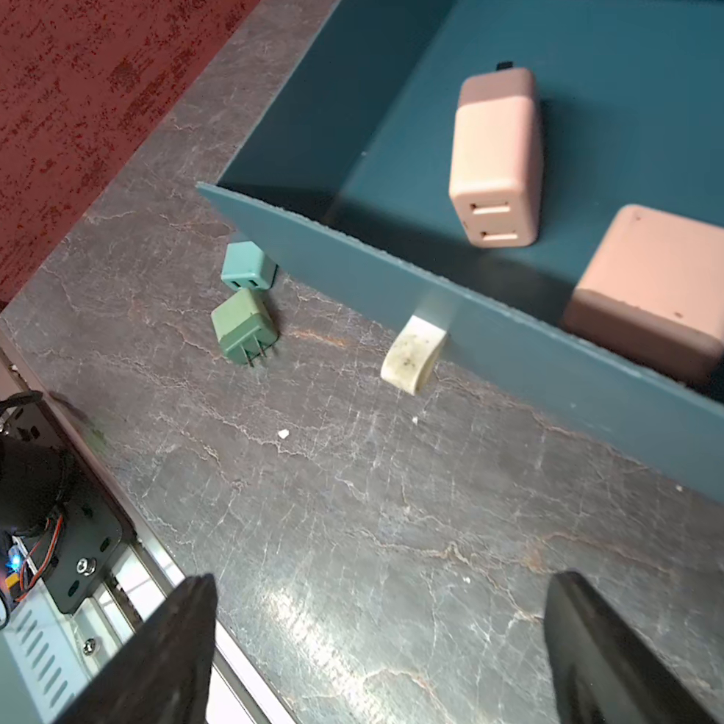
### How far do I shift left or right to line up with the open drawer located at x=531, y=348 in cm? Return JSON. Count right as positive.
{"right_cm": 3.7}

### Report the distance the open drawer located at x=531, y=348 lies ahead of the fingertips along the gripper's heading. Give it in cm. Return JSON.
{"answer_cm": 4.3}

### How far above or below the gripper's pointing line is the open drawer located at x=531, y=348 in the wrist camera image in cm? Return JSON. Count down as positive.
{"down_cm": -2.9}

